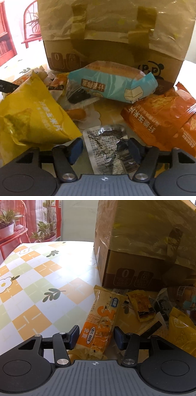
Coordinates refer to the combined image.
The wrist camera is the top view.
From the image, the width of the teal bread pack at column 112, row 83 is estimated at 49 millimetres.
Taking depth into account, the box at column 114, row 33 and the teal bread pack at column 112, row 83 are 87 millimetres apart.
